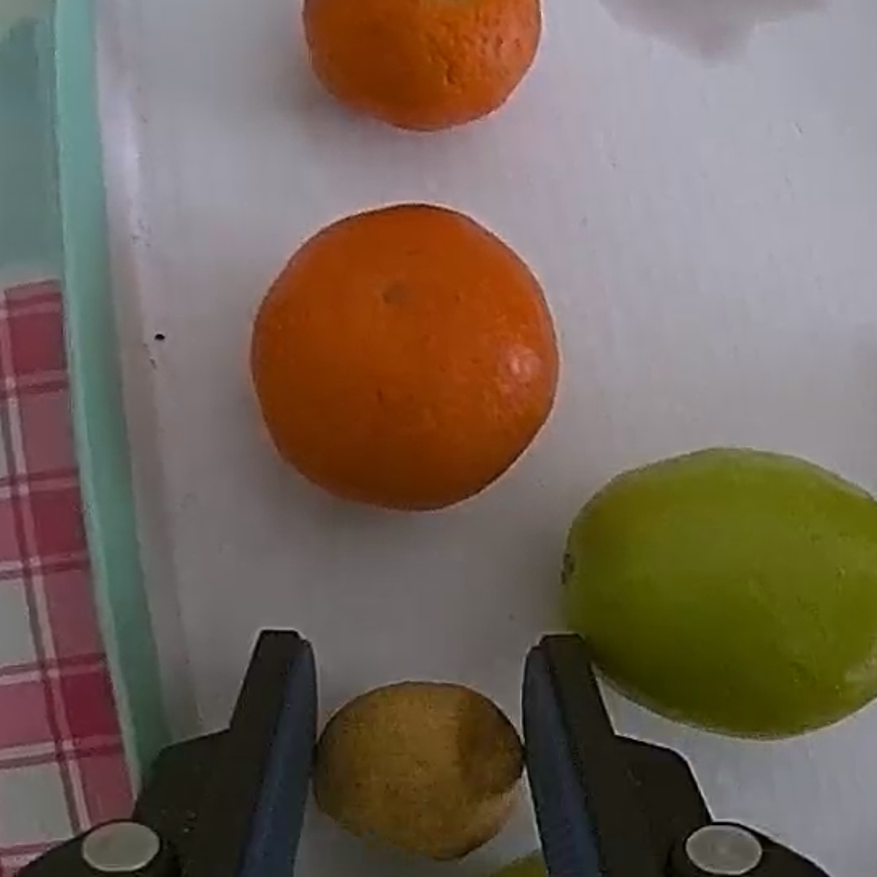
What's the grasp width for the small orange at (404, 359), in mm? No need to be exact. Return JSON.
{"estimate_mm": 37}
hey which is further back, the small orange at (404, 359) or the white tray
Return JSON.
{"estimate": "white tray"}
